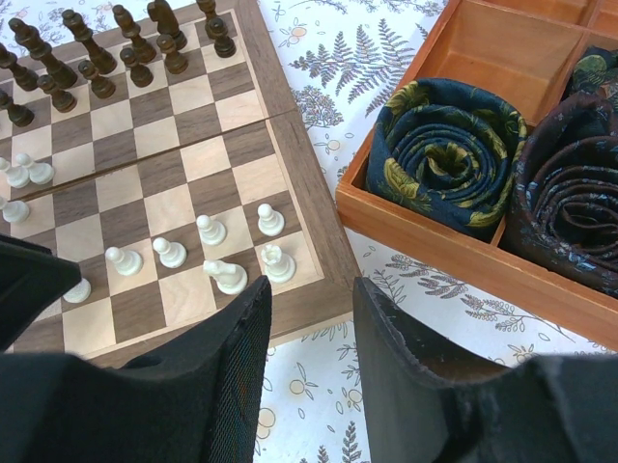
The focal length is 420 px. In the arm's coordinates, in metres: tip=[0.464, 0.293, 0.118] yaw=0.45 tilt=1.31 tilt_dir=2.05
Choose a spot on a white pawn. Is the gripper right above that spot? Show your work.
White pawn: at (14, 207)
Where the gripper would land: (335, 344)
Offset right in the image: about -0.206 m
Offset up in the image: about 0.085 m
Image right, in the arm's axes = (cos(yaw), sin(yaw)) = (cos(0.45), sin(0.45)) = (0.900, 0.435)
Image up, in the arm's axes = (-sin(yaw), cos(yaw)) = (-0.435, 0.900)
Move = offset right * image right + offset up * image up = -0.206 * (0.900, 0.435) + 0.085 * (-0.435, 0.900) = (-0.222, -0.013) m
New position = tip + move = (0.464, 0.293) + (-0.222, -0.013) = (0.242, 0.280) m
Distance to move = sqrt((-0.222)^2 + (-0.013)^2) = 0.222 m
Lined up (within 0.02 m)? 0.222 >= 0.02, so no
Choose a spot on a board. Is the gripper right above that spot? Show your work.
Board: at (173, 151)
Where the gripper would land: (335, 344)
Offset right in the image: about -0.106 m
Offset up in the image: about 0.127 m
Image right, in the arm's axes = (cos(yaw), sin(yaw)) = (cos(0.45), sin(0.45)) = (0.900, 0.435)
Image up, in the arm's axes = (-sin(yaw), cos(yaw)) = (-0.435, 0.900)
Move = offset right * image right + offset up * image up = -0.106 * (0.900, 0.435) + 0.127 * (-0.435, 0.900) = (-0.151, 0.068) m
New position = tip + move = (0.464, 0.293) + (-0.151, 0.068) = (0.313, 0.361) m
Distance to move = sqrt((-0.151)^2 + 0.068^2) = 0.166 m
Lined up (within 0.02 m)? 0.166 >= 0.02, so no
